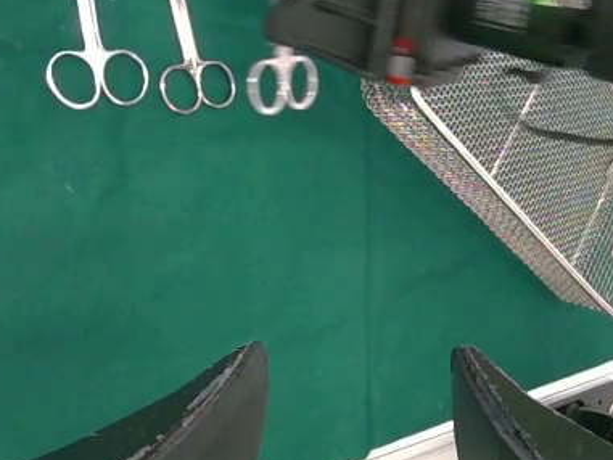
Q1. how far sideways is the long scissors at (190,66) from the tool tip
Report lengths in inches. Number only. Positive means left.
A1. 4.6

Q2. how much further forward from the jaw tips to the long scissors at (190,66)
Report lengths in inches. Number only.
A2. 10.4

